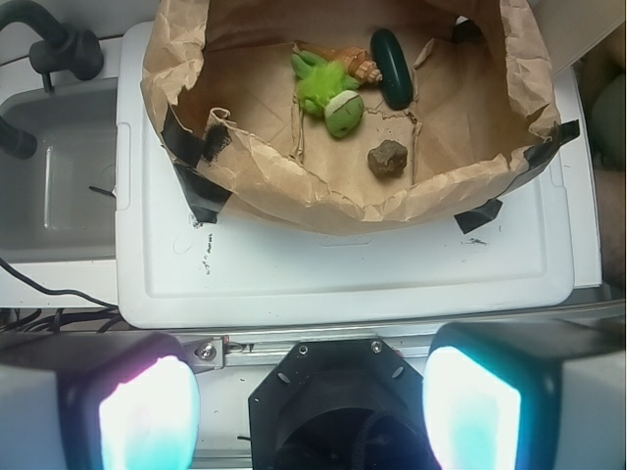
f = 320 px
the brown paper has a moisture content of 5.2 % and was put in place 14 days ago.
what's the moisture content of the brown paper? the brown paper's moisture content is 5.2 %.
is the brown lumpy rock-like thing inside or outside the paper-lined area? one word inside
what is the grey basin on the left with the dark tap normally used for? washing things
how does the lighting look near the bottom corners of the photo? it's very bright there, with glowing white, cyan and pinkish patches that look blown out.
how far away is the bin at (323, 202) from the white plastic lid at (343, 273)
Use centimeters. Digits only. 14.9
